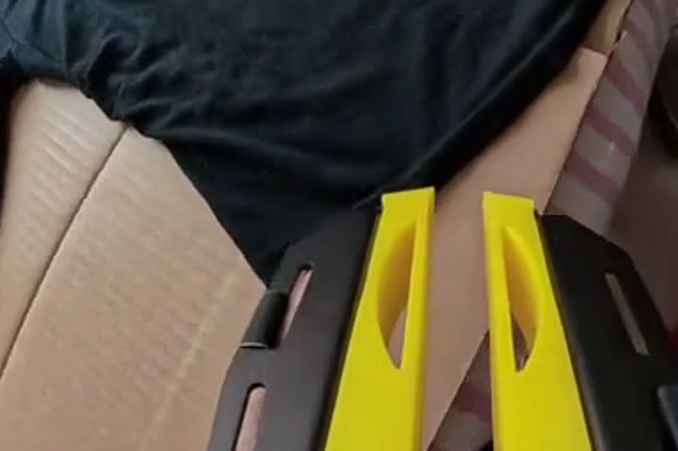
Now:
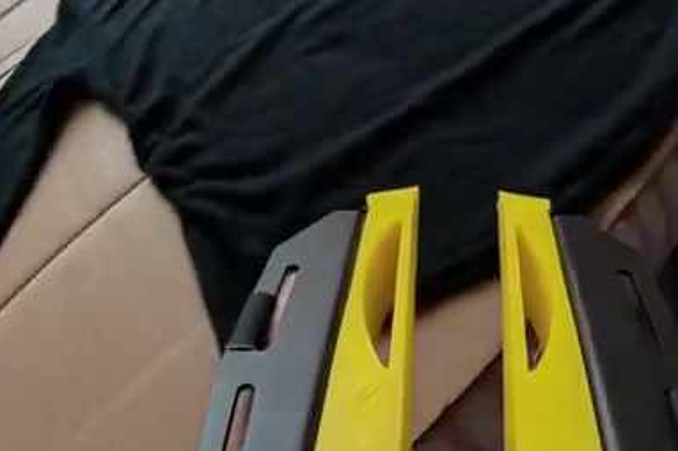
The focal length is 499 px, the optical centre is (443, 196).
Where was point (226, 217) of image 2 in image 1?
[223, 135]
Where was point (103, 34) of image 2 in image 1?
[17, 16]
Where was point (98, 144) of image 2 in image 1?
[56, 119]
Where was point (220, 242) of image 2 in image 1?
[228, 156]
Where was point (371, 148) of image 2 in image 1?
[351, 27]
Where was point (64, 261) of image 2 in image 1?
[66, 253]
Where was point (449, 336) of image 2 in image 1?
[493, 176]
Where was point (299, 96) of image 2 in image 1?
out of view
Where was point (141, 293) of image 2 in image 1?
[161, 249]
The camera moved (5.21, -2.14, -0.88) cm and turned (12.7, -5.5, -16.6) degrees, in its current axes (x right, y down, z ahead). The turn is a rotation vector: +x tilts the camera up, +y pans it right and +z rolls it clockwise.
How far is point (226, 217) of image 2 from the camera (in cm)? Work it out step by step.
Same point in image 1: (223, 135)
Lens distortion: too large to triangulate
Depth by eye ≈ 38.0 cm
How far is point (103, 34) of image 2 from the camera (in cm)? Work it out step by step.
Same point in image 1: (17, 16)
Lens distortion: too large to triangulate
Depth by eye ≈ 55.2 cm
